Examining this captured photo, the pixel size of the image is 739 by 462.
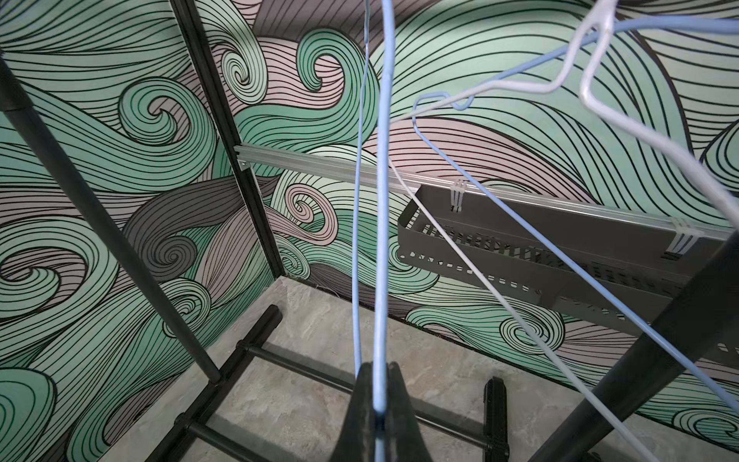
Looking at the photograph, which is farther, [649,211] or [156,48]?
[156,48]

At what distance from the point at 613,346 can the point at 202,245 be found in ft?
2.97

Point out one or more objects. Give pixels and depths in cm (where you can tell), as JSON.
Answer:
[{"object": "black rack pole", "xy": [100, 218], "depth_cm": 33.3}, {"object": "blue hanger", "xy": [383, 240]}]

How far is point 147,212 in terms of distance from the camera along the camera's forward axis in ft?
1.73

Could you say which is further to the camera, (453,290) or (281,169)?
(281,169)

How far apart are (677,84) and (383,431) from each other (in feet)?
1.43

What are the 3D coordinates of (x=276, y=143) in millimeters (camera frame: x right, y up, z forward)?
(-230, 184, 599)

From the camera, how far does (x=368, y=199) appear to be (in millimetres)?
572

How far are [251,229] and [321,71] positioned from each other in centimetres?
48.4

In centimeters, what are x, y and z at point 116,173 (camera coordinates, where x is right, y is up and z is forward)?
(-47.6, 9.3, 47.2)

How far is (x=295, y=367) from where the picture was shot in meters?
0.60

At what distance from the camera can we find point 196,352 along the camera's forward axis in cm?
49.6

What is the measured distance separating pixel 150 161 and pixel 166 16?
0.26 meters

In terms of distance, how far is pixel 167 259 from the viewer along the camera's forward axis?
581 millimetres

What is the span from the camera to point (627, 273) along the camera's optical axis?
0.35m

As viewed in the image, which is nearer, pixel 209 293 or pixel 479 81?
pixel 479 81

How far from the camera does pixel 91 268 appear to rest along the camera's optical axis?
18.40 inches

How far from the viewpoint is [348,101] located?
470mm
